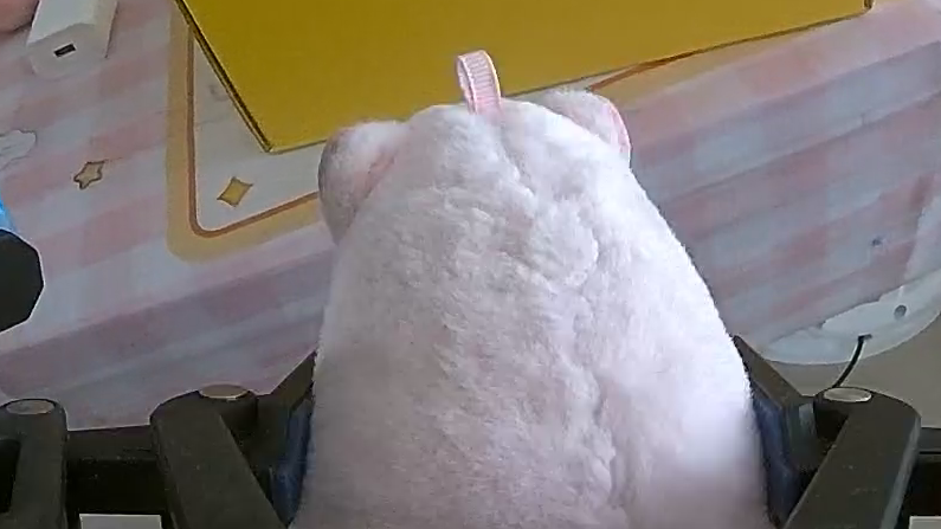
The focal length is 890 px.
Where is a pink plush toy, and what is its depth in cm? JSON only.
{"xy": [533, 401], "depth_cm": 9.2}
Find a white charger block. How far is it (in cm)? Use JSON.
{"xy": [72, 21], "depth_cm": 40.6}
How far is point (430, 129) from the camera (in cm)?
12.2
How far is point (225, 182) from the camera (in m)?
0.34
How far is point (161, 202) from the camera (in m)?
0.34
